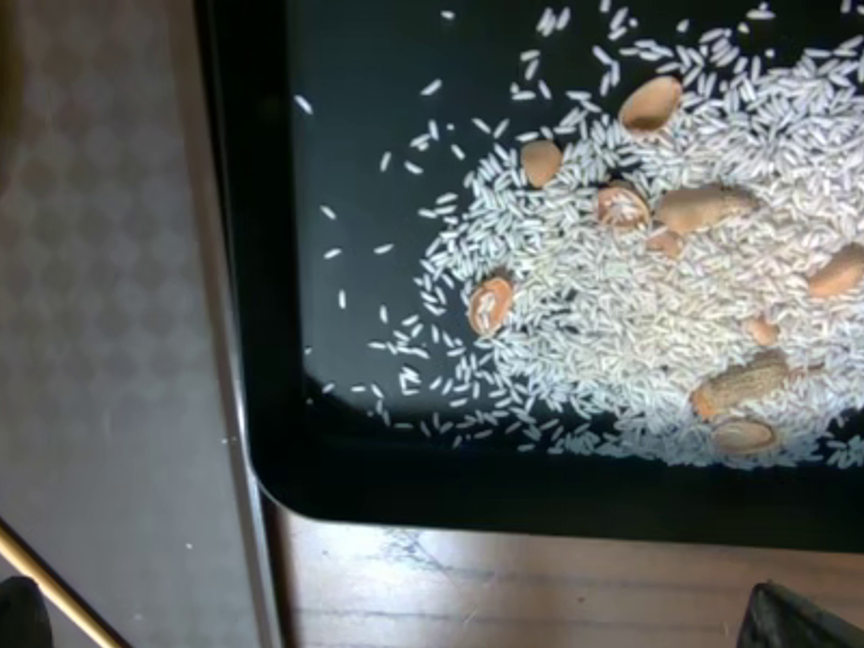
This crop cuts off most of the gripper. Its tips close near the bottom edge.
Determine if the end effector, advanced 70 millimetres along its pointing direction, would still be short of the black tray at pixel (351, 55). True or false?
true

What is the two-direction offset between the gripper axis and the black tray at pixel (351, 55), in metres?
left 0.012 metres, then up 0.074 metres

